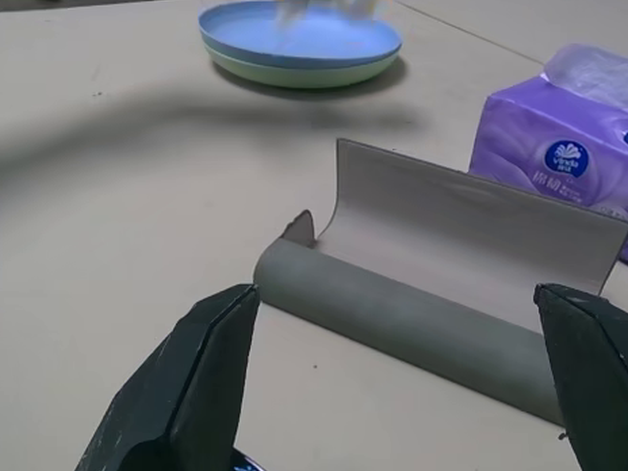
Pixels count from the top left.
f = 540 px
The point at (95, 450) is how far from the camera? Answer: 3.0 in
Tell me if the point at (210, 182) is farther away than the point at (211, 99). (Y/N) Answer: N
Which object has the greater depth, the point at (211, 452) or the point at (359, 26)? Answer: the point at (359, 26)
In the actual world, the point at (95, 450) is how far from the point at (359, 26)? Answer: 22.0 in
Less than 7 in between the lens and the point at (176, 334)? (Y/N) Answer: Y
